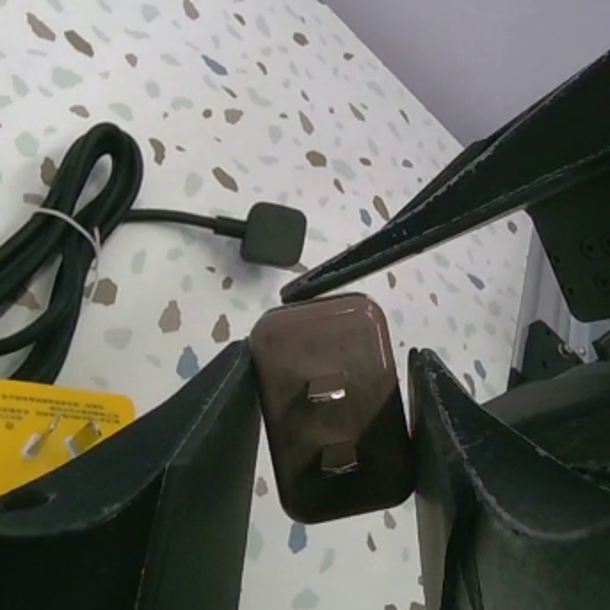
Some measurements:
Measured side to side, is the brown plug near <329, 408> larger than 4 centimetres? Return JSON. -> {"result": false}
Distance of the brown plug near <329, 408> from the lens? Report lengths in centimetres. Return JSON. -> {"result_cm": 13.0}
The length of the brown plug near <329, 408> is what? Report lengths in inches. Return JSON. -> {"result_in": 1.6}
